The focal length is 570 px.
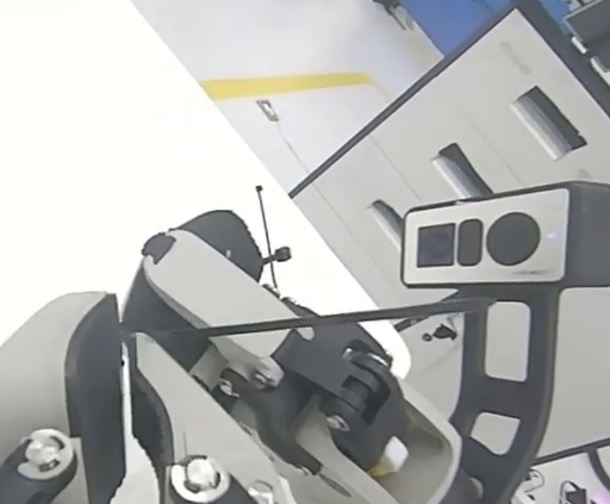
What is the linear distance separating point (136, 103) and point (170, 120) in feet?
0.12

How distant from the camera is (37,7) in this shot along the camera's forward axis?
0.42 metres

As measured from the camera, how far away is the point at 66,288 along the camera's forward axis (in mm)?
285

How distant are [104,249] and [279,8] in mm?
2906

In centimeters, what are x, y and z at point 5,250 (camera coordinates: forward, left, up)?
(26.7, 15.6, 0.4)

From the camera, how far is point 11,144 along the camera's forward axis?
315 millimetres

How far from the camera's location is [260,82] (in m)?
2.31

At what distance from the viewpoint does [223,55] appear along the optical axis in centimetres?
220.8

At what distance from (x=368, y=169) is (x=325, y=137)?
1377 millimetres

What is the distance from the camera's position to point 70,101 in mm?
387

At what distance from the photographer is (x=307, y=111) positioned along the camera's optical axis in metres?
2.50

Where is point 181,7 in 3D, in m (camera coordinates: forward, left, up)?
(2.178, 0.465, 0.926)

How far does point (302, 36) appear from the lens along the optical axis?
9.834 feet

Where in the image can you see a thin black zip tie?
[328, 319]
